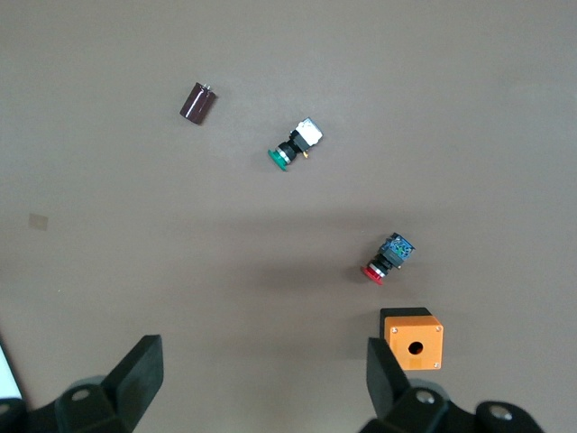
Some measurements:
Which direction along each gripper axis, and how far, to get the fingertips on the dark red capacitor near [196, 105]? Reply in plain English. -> The fingertips will meet the dark red capacitor near [196, 105] after a gripper-frame move of 11.8 centimeters to the left, 17.8 centimeters up and 35.1 centimeters forward.
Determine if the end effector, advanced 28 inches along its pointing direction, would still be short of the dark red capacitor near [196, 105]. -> no
